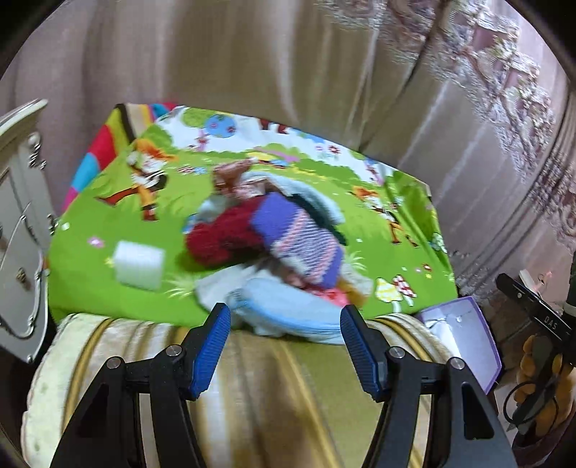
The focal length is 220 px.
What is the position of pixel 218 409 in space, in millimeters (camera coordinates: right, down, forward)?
(-42, 104, 111)

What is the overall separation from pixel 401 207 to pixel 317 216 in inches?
19.07

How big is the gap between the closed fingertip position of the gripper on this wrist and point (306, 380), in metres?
0.074

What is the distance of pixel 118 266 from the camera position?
0.192 meters

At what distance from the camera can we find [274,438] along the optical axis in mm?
102

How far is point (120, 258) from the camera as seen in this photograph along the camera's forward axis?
0.188 metres

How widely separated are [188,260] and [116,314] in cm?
12.1

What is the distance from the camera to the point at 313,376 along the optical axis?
0.512ft

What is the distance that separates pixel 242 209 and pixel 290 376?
20.0 centimetres

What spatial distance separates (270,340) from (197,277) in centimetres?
12.9

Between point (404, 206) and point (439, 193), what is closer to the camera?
point (404, 206)

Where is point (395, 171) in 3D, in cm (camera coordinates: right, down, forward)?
(39.6, -27.3, 68.3)

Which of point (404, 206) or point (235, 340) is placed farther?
point (404, 206)

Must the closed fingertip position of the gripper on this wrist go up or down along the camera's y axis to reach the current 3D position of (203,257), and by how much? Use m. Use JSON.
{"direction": "up", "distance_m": 0.024}

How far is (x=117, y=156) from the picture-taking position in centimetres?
29.4

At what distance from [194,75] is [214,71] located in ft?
0.197

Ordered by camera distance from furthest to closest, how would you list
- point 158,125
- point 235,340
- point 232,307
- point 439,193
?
point 439,193 → point 158,125 → point 232,307 → point 235,340

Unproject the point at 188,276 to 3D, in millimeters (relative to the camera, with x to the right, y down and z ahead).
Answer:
(-119, 35, 258)

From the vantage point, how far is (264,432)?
104 millimetres

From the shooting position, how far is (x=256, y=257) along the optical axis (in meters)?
0.289

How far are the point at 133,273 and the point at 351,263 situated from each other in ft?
1.086

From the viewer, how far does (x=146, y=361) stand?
0.068 m

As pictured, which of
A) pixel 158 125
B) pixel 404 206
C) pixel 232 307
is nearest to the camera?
pixel 232 307

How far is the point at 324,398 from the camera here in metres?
0.140

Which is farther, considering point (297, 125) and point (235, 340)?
point (297, 125)

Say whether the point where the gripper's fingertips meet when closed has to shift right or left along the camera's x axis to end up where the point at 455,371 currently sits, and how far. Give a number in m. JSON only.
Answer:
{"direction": "right", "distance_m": 0.065}

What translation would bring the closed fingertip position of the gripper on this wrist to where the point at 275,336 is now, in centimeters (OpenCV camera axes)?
(-0.7, 4.6, 6.2)
